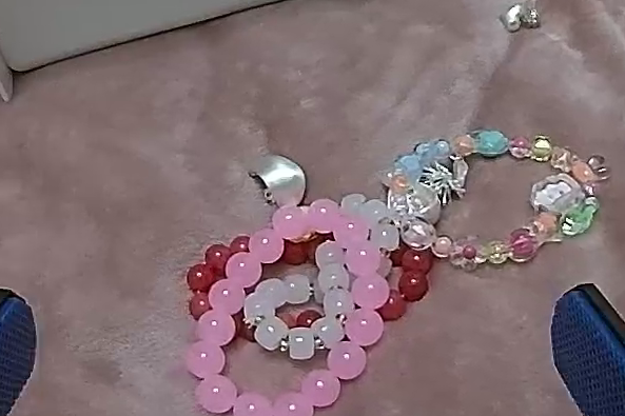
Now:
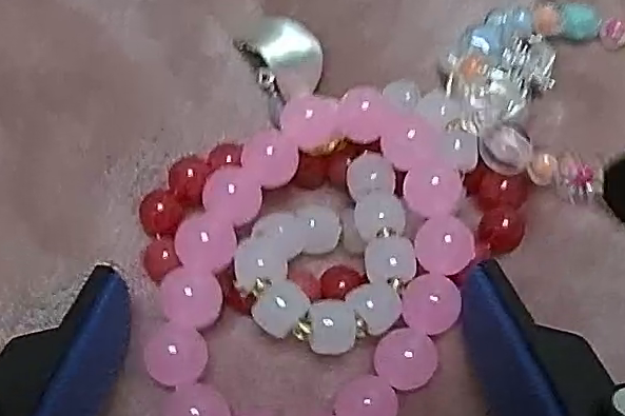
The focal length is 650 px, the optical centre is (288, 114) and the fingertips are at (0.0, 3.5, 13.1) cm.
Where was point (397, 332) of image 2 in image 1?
[341, 344]
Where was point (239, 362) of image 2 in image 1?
[245, 364]
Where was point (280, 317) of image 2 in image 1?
[271, 338]
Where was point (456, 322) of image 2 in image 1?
[380, 340]
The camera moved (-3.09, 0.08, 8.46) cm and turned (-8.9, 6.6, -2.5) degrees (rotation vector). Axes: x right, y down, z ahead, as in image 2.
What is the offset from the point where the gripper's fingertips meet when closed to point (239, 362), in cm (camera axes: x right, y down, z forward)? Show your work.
Match in image 1: (245, 364)
Lens distortion: large, but it mostly cancels out here
Without the rotation = (245, 364) rotated by (8.9, -6.6, 2.5) degrees = (164, 253)
Disparity in y = 253 - 362 = -109 px
Pixels from centre = 253 - 114 = 139 px
Depth = (focal length * move down - pixels from centre * move ahead) / disparity = (650 * 0.08 - 139 * 8.46) / (-109) = (52 - 1175.94) / (-109) = -1123.94 / (-109) = 10.3 cm
Right of the camera ≈ -0.8 cm
Down from the camera ≈ 4.2 cm
Offset = (right, down, depth) - fingertips = (-0.8, 4.2, 10.3) - (0.0, 3.5, 13.1) = (-0.8, 0.7, -2.8) cm
Would the fingertips close on that exact spot? maybe
